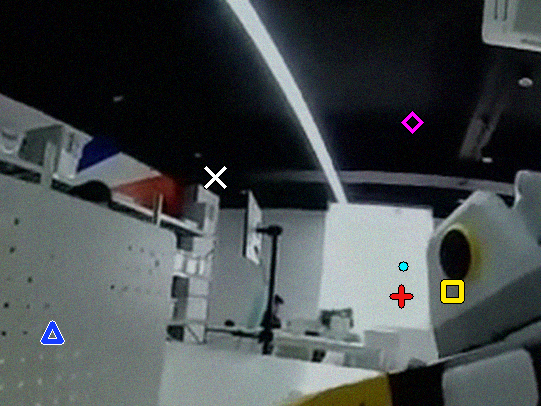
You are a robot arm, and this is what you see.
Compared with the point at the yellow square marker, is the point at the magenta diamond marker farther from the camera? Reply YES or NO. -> YES
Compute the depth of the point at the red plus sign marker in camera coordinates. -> 534 cm
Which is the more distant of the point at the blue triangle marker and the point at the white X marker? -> The point at the white X marker
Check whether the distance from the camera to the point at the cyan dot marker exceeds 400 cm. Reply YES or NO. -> YES
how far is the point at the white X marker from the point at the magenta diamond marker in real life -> 287 cm
